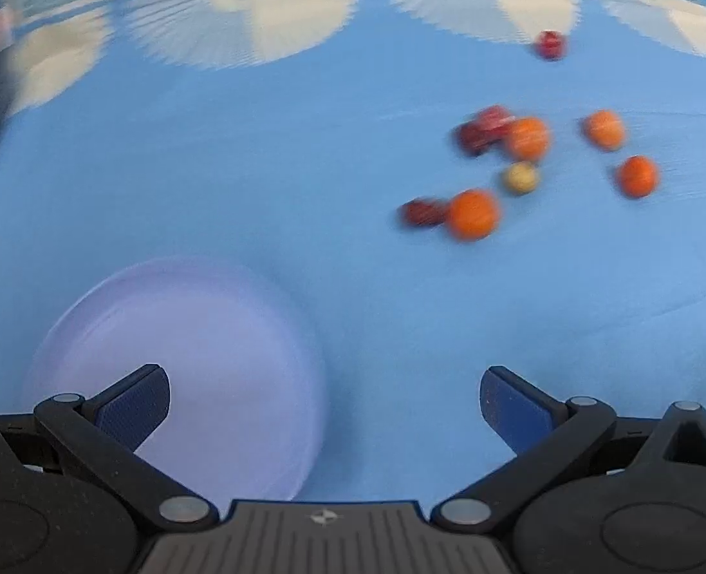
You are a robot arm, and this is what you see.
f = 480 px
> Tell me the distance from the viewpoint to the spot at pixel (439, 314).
32.3 cm
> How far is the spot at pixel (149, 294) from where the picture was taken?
31.0 cm
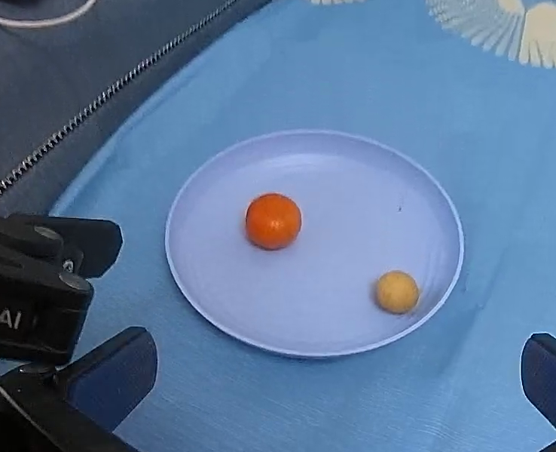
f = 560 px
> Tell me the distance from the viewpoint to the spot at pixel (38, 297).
11.4 cm
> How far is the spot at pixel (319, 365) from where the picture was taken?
32.8 cm
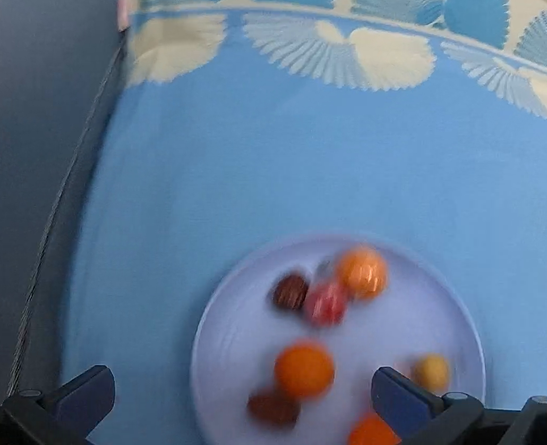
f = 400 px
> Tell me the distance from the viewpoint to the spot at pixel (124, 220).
30.9 cm
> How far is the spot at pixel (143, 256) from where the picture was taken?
29.3 cm
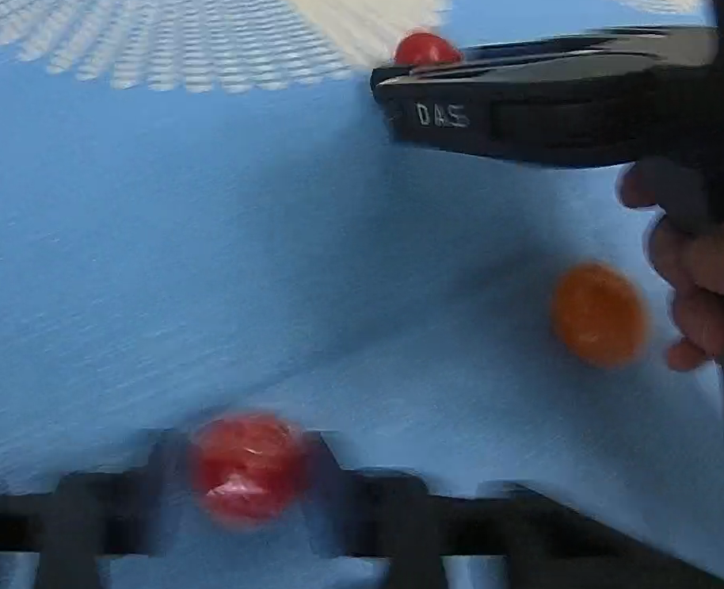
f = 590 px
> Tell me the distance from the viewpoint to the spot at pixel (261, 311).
18.4 cm
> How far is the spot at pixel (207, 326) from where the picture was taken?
17.8 cm
